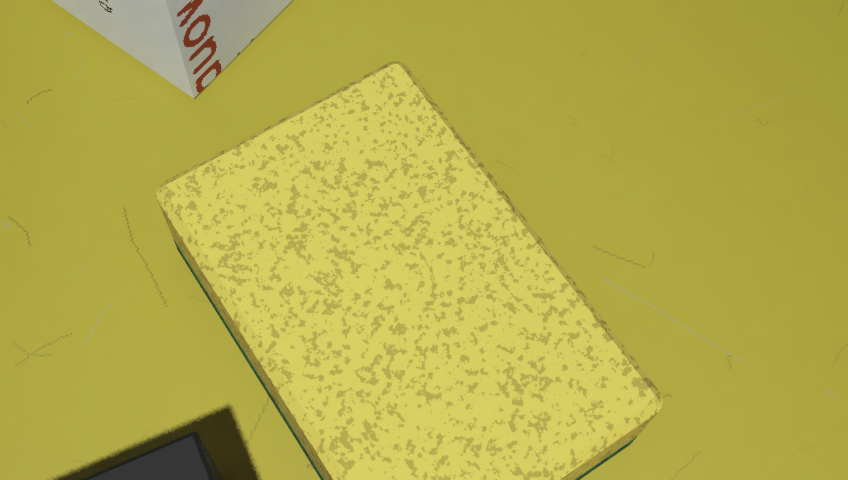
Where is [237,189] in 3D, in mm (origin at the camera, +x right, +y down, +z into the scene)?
(-38, -10, 215)

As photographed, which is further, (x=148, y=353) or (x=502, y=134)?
(x=502, y=134)

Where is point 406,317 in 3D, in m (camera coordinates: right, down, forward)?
(-0.003, 0.015, 0.205)

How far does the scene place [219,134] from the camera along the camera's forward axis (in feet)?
0.83

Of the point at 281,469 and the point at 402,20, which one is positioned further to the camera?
the point at 402,20

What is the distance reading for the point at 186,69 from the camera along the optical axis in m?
0.24

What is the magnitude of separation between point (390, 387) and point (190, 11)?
95mm

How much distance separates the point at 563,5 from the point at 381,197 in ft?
0.29

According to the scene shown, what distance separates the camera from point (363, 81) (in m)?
0.23

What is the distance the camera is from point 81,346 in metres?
0.23

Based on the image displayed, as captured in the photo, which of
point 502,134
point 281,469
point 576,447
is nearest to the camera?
point 576,447

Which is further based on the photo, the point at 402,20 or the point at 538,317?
the point at 402,20

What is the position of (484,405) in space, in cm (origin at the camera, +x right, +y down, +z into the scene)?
(1.1, 3.1, 19.8)

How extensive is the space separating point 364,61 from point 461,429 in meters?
0.10

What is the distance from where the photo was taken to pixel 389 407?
197 mm

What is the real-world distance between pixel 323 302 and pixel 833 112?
139mm

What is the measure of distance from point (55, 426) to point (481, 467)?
0.299 ft

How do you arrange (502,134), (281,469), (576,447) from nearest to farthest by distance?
(576,447)
(281,469)
(502,134)

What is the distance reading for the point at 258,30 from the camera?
0.862 ft

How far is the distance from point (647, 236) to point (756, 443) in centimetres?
5.2

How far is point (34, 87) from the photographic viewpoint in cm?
25.6

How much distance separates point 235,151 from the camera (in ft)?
0.72

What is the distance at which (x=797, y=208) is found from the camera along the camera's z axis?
25.0cm
